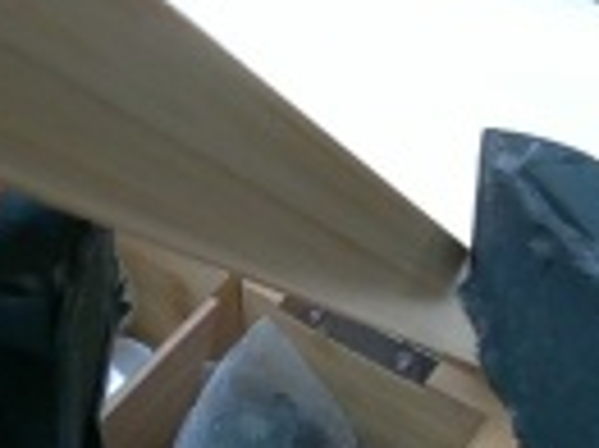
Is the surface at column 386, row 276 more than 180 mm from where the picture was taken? no
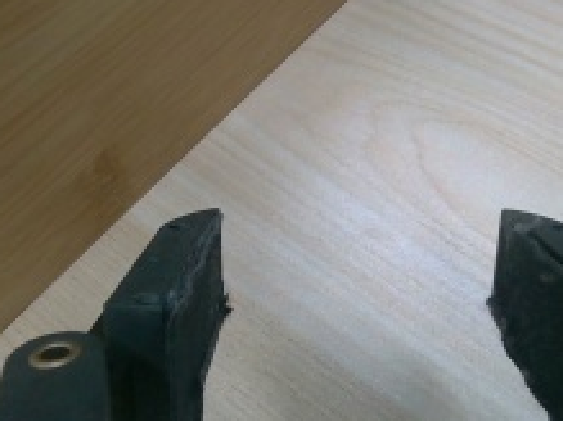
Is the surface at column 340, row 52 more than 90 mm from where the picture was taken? yes
